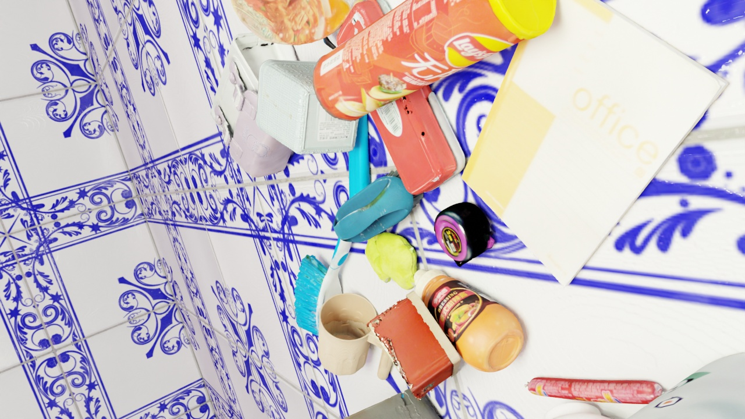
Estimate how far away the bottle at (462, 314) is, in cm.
56.7
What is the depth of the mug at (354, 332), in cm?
80.1
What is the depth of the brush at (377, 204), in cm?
62.4
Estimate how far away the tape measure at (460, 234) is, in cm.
52.9
